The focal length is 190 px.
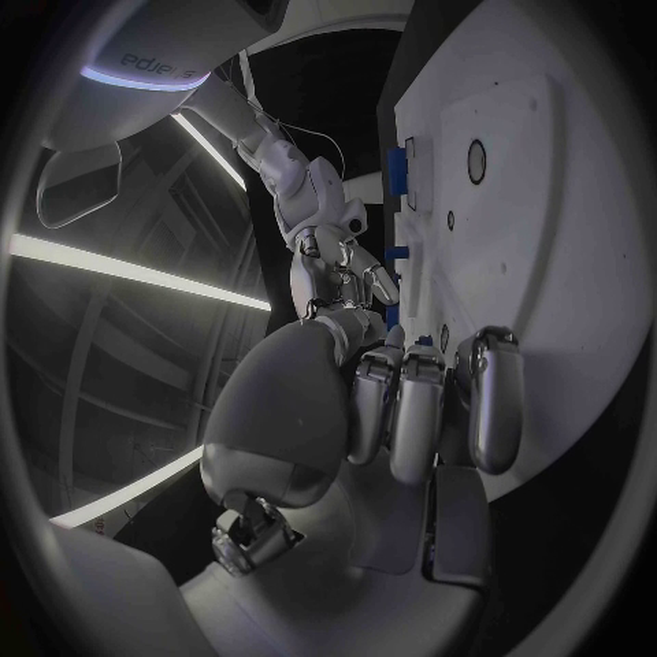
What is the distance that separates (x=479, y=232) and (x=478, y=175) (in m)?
0.03

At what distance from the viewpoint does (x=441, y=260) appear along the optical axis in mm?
148

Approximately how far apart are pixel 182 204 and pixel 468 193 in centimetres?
334.8

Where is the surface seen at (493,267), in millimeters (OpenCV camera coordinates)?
(83, -25, 72)

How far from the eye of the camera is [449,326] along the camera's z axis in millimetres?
134

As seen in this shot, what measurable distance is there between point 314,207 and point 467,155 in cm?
19.7

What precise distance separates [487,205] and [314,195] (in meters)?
0.22

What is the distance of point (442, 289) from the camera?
0.15 meters

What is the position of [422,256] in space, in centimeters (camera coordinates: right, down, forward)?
(11.4, -7.2, 21.0)

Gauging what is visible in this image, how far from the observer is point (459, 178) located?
95 millimetres

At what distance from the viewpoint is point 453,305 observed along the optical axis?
0.416ft

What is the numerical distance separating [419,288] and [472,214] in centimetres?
14.8

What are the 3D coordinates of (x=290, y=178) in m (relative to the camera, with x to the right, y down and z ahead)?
(-0.055, -0.167, 0.224)

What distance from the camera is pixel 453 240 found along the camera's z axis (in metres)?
0.12

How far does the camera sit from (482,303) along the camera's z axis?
8.6 centimetres

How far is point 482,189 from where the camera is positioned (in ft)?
0.23

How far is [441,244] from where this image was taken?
14.5 centimetres

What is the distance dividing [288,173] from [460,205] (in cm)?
22.1
